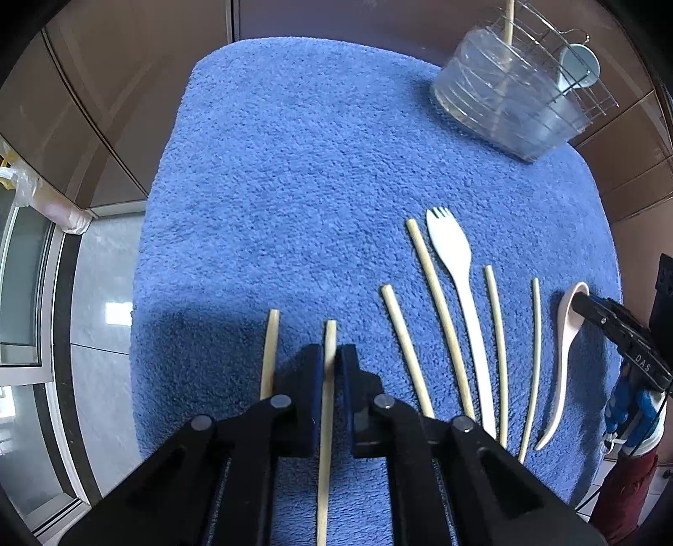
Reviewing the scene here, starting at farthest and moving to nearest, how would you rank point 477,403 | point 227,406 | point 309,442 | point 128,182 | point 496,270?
point 128,182 → point 496,270 → point 477,403 → point 227,406 → point 309,442

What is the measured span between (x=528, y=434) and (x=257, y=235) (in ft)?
0.795

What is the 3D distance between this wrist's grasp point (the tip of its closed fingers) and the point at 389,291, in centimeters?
4.3

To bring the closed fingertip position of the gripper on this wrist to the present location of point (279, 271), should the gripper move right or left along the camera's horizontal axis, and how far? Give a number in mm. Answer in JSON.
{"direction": "left", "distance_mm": 27}

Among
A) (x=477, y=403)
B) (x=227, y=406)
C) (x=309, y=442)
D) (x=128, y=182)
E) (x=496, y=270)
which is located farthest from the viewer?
(x=128, y=182)

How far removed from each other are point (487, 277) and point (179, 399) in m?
0.198

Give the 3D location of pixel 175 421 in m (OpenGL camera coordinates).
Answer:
(-0.084, -0.074, -0.104)

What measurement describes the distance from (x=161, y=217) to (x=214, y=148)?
0.055 meters

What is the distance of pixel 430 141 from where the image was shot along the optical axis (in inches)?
6.55

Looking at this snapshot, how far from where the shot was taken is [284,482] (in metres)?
0.107

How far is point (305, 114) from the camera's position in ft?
0.497

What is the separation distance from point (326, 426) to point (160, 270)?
121 mm

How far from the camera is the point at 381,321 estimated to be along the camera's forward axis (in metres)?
0.134

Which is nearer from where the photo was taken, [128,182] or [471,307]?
[471,307]

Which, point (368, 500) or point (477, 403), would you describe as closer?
point (368, 500)

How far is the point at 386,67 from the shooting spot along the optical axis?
7.05 inches

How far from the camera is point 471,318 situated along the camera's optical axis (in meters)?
0.142

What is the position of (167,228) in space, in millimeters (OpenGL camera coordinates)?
(-94, 31, -122)

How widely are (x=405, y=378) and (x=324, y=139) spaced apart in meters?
0.153

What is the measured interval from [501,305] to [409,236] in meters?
0.083

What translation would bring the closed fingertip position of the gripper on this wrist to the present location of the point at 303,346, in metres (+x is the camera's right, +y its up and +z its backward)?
(-0.015, 0.003, 0.006)

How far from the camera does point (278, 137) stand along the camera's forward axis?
14.5 cm

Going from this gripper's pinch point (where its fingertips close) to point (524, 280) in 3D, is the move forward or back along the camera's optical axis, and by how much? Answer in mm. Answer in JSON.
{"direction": "forward", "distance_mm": 30}

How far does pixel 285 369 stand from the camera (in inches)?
4.77

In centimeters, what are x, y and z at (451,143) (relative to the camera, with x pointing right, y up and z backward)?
(9.6, 11.3, -17.1)

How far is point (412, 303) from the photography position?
139 mm

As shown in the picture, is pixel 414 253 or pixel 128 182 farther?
pixel 128 182
